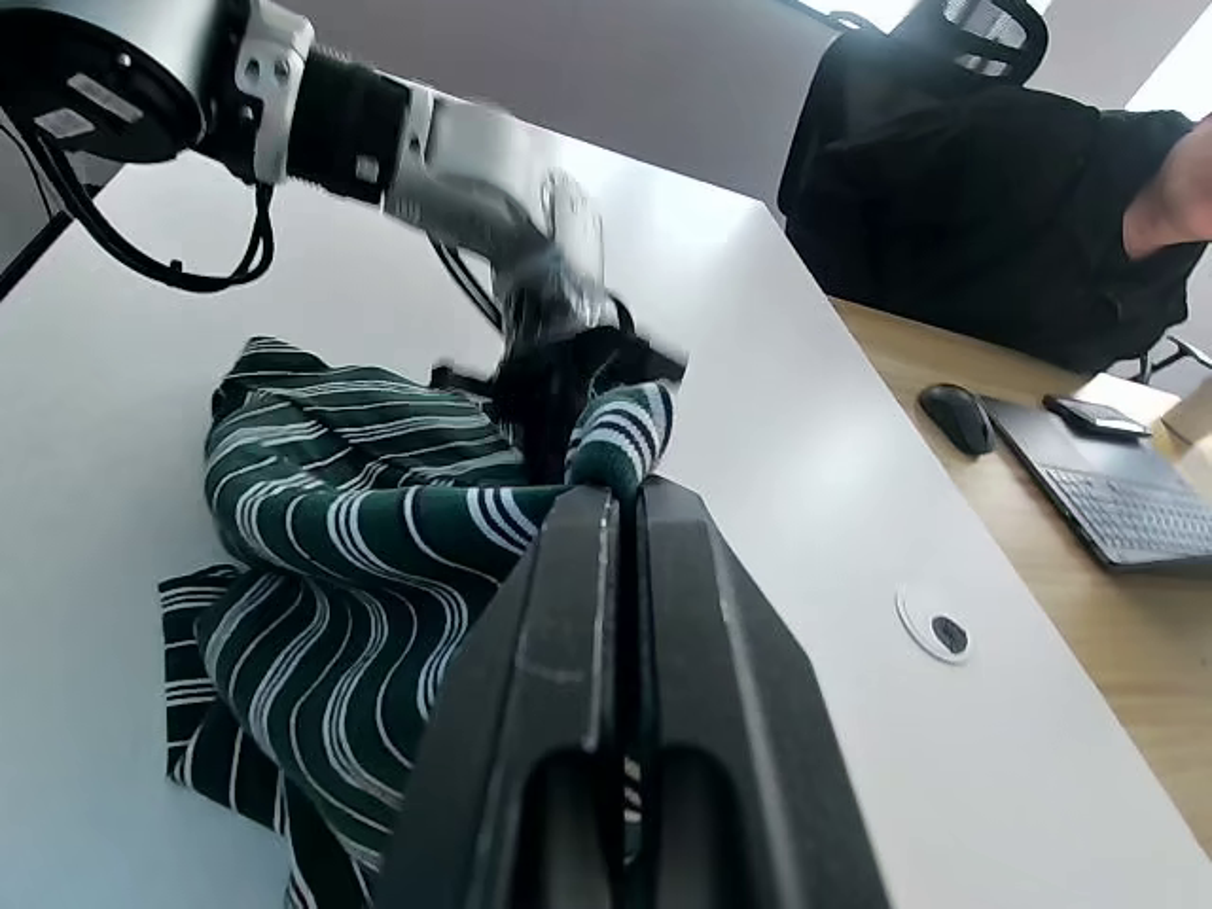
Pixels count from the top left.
[request] Using depth, how far is the mouse at (961, 419) from the laptop at (1127, 500)? No need to be exact. Answer in a sentence.
[reply] From the mouse at (961, 419) to the laptop at (1127, 500) it is 23 cm.
[request] What depth does the camera see the mouse at (961, 419) at? No need to be exact. Answer in a sentence.
[reply] From where the picture was taken, the mouse at (961, 419) is about 67 cm away.
[request] how big is the mouse at (961, 419) lengthwise
No need to be exact. Answer in a sentence.
[reply] Measured end to end, the mouse at (961, 419) is approximately 10 cm.
